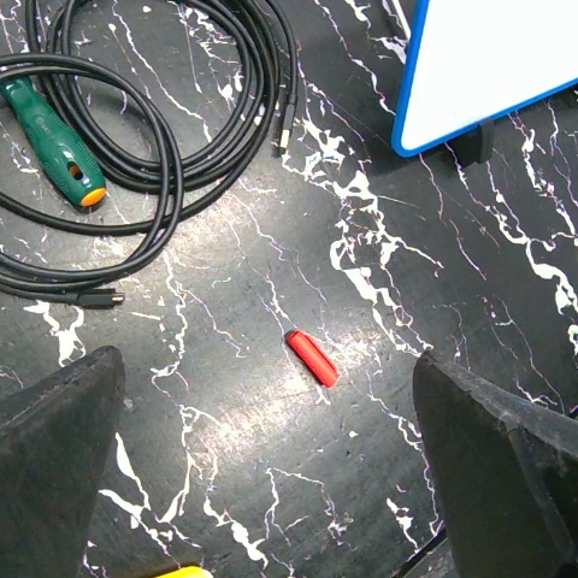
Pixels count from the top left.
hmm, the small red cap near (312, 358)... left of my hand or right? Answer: right
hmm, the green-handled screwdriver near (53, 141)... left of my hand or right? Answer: left
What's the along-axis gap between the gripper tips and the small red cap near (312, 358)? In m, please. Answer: about 0.11 m
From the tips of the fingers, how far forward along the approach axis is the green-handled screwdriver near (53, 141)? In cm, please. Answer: about 17 cm
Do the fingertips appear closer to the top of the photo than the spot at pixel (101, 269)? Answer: no
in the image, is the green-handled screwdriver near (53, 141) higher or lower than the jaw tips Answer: higher
